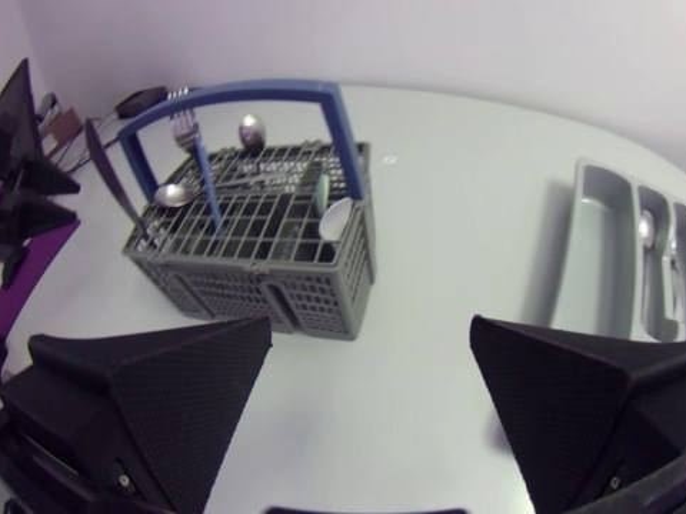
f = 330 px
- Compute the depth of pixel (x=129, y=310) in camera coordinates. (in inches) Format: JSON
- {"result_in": 14.4}
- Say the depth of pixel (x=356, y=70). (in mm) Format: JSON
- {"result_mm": 648}
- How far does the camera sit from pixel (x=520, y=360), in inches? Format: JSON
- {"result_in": 2.7}
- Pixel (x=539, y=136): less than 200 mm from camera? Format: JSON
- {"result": false}
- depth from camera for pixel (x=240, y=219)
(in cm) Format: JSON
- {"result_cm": 24.9}
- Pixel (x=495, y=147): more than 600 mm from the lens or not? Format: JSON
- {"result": false}
